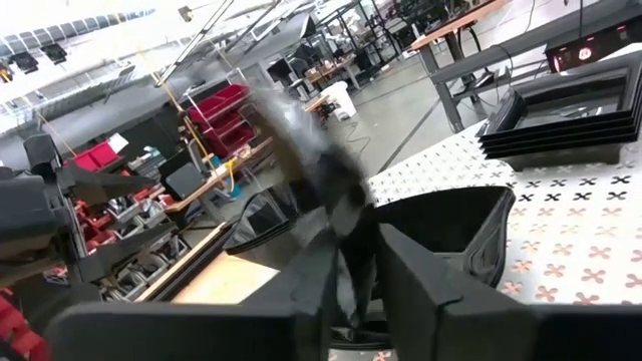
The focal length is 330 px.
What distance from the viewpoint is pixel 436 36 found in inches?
95.43

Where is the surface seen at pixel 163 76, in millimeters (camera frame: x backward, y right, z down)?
(-4869, -2418, -1605)

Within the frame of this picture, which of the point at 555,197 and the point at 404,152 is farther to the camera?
the point at 404,152

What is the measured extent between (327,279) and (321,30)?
5977 millimetres

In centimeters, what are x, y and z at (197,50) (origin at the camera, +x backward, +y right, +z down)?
(-504.3, -196.8, -207.0)

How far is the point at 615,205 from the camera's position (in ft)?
0.420

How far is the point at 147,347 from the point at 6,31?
447.8 centimetres

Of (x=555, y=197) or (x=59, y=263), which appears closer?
(x=555, y=197)

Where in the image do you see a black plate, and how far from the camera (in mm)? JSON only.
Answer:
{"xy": [562, 136], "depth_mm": 143}

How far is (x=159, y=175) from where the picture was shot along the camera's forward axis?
2.274 metres

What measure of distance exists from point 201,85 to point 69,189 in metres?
5.309

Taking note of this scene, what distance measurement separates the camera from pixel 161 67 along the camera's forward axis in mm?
4825

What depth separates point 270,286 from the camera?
6.5cm

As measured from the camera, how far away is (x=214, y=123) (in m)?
4.648

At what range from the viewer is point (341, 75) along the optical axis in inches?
223.72

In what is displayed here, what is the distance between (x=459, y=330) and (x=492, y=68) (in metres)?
3.122

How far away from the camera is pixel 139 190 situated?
34.3cm
